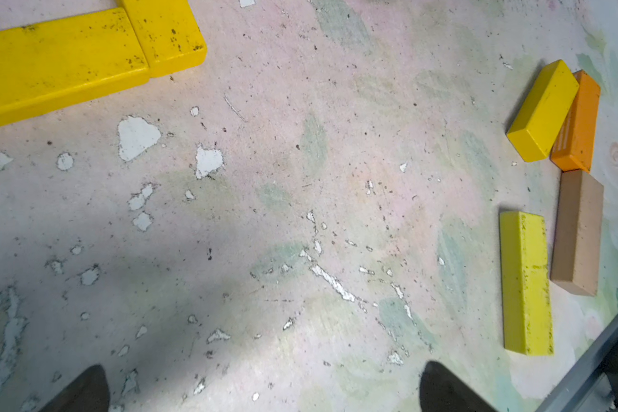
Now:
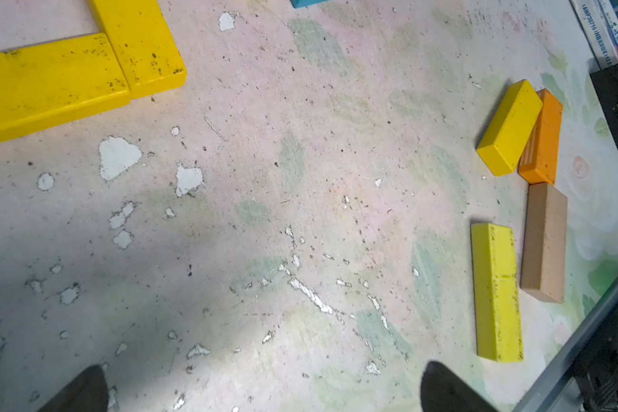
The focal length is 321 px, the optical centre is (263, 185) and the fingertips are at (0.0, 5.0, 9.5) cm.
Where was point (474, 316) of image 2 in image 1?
[501, 308]
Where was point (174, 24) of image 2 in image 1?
[193, 0]
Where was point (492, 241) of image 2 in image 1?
[523, 230]
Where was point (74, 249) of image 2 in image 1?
[94, 230]
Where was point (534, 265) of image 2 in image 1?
[566, 256]
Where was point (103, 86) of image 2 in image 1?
[122, 63]
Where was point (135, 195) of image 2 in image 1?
[155, 176]
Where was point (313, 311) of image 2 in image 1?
[335, 298]
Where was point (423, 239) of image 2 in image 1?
[449, 227]
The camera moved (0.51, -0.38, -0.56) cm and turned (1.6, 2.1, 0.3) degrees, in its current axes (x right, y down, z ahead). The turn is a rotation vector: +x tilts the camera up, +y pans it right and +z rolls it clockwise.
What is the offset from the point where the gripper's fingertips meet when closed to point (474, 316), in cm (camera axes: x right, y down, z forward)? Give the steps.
In image 1: (501, 308)
Lens distortion: small
With the camera's turn undone = (501, 308) rotated by (-1.6, -2.1, -0.3) degrees = (486, 314)
Parallax in x = 486 − 474 = 12 px
Pixels from centre = 486 − 263 = 223 px
Depth = (focal length × move right − pixels from centre × move ahead) / parallax = (321 × 0.51 − 223 × (-0.56)) / 12 = (163.71 − (-124.88)) / 12 = 288.59 / 12 = 24.0 cm
Right of the camera ≈ 15.8 cm
Down from the camera ≈ 9.2 cm
From the fingertips = (right, down, depth) − fingertips = (15.8, 9.2, 24.0) − (0.0, 5.0, 9.5) = (15.8, 4.2, 14.5) cm
Between the fingers? no
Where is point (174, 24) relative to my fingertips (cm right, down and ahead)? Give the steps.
In image 1: (193, 0)
Lens distortion: small
With the camera's turn undone = (193, 0) rotated by (-1.6, -2.1, -0.3) degrees = (181, 11)
Parallax in y = 11 − 24 = -13 px
Pixels from centre = 11 − 185 = -174 px
Depth = (focal length × move down − pixels from centre × move ahead) / parallax = (321 × (-0.38) − (-174) × (-0.56)) / (-13) = (-121.98 − 97.44) / (-13) = -219.42 / (-13) = 16.9 cm
Right of the camera ≈ -4.7 cm
Down from the camera ≈ -7.9 cm
From the fingertips = (right, down, depth) − fingertips = (-4.7, -7.9, 16.9) − (0.0, 5.0, 9.5) = (-4.7, -12.9, 7.4) cm
Between the fingers? no
